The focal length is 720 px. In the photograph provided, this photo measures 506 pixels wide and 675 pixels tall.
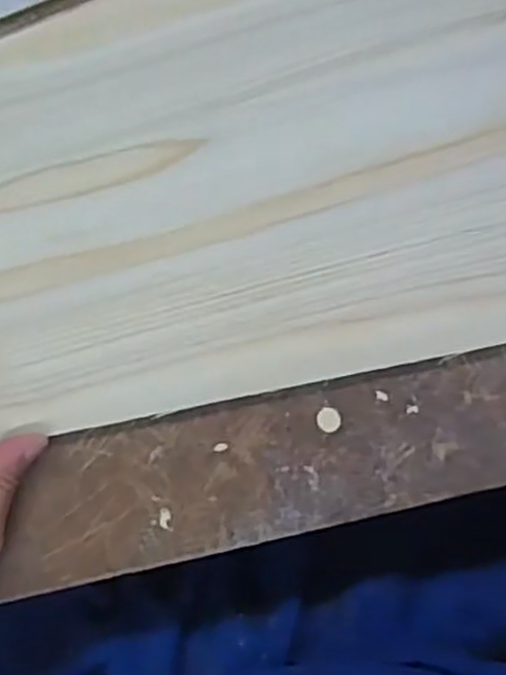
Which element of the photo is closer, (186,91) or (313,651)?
(186,91)

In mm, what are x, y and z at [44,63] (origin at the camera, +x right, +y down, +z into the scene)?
(-110, -144, 374)

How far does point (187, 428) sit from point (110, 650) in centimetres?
18.5

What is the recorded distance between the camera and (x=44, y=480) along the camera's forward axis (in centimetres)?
36.9

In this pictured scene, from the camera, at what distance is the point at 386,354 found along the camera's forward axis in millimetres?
362

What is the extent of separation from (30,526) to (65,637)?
0.142m

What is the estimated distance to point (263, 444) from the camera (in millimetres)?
369

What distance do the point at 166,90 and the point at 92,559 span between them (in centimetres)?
24.7

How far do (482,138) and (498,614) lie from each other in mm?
276

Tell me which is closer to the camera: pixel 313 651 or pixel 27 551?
pixel 27 551

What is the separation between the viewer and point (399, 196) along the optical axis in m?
0.365

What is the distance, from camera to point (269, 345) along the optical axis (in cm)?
36.1

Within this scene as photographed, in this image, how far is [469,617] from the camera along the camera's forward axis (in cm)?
43.7

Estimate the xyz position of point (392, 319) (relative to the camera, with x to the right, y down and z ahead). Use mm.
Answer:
(68, -9, 362)

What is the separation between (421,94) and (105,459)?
24.4 cm

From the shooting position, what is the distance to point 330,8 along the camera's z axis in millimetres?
369

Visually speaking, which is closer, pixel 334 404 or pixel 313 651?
pixel 334 404

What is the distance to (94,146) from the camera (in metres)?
0.374

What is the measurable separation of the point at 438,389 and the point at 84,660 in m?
0.290

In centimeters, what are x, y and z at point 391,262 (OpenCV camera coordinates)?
(6.7, -3.6, 36.3)

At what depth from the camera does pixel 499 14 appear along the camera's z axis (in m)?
0.366
